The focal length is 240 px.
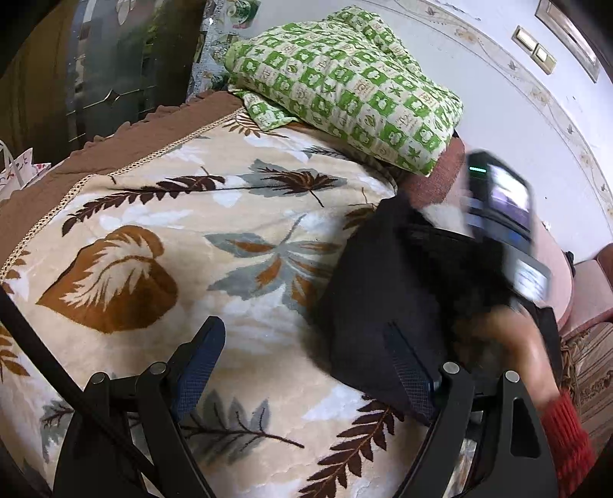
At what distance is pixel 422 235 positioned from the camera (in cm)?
18.3

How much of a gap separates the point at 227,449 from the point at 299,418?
65mm

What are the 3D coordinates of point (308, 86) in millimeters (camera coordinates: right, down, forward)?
(6, -312, 355)

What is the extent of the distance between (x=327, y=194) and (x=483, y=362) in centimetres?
30.2

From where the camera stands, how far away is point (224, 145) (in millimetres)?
356

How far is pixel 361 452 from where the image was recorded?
15.4 cm

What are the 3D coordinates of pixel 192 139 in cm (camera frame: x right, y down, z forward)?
(-19.7, -20.2, 34.0)

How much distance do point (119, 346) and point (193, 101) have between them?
0.50m

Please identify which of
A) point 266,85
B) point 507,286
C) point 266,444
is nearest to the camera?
point 507,286

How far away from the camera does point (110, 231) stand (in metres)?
0.18

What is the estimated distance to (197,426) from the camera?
117 mm

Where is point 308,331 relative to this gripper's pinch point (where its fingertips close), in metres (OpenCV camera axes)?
(0.003, 0.034, 0.077)

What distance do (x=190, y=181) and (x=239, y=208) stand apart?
0.244 feet

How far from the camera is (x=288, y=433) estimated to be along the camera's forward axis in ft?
0.48

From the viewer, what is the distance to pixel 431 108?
1.024 ft

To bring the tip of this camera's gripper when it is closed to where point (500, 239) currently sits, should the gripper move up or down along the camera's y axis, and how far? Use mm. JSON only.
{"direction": "up", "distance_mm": 46}

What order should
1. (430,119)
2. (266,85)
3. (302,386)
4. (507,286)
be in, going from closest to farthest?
(507,286)
(302,386)
(430,119)
(266,85)

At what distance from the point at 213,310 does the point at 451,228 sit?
323mm

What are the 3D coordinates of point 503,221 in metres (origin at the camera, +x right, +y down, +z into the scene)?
(0.135, -0.023, 0.117)

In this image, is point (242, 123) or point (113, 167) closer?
point (113, 167)

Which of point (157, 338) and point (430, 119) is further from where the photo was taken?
point (430, 119)

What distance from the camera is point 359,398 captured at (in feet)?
0.62

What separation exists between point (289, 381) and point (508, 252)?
0.19 metres

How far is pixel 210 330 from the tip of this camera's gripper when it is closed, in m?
0.06

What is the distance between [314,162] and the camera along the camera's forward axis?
393mm

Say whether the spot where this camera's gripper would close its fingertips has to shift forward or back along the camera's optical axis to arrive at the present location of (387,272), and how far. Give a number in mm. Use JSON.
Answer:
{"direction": "forward", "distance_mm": 52}
